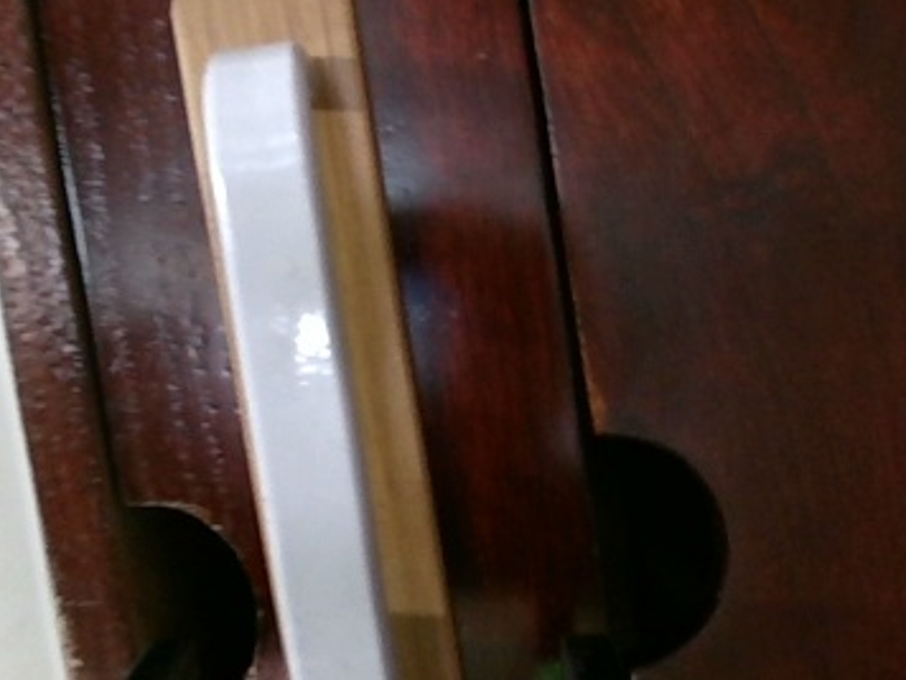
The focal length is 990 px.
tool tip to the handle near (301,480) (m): 0.040
